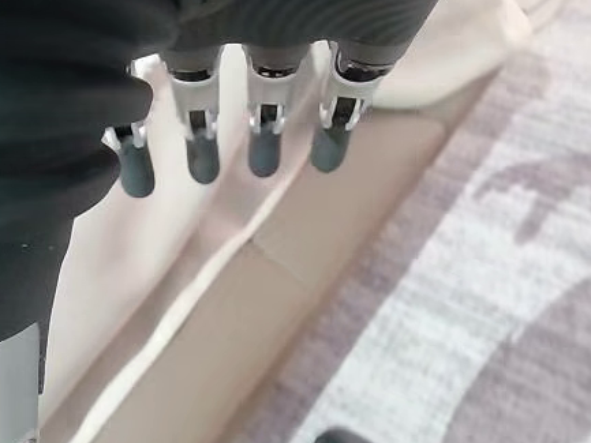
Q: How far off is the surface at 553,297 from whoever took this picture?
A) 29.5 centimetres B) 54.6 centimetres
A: B
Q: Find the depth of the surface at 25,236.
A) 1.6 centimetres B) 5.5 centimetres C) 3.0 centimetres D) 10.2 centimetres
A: B
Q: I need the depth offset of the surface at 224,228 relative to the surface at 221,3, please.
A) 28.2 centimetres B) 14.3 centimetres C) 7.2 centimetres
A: A
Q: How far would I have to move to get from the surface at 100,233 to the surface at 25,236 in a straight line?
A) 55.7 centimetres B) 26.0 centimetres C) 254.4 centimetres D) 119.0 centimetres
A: B
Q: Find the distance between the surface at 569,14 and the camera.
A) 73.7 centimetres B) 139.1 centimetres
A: A
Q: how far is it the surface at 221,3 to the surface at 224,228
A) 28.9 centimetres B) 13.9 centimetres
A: A
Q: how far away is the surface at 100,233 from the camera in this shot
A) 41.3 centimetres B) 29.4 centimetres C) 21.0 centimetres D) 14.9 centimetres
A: B
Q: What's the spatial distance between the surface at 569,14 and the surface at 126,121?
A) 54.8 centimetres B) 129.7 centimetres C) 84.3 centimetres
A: C
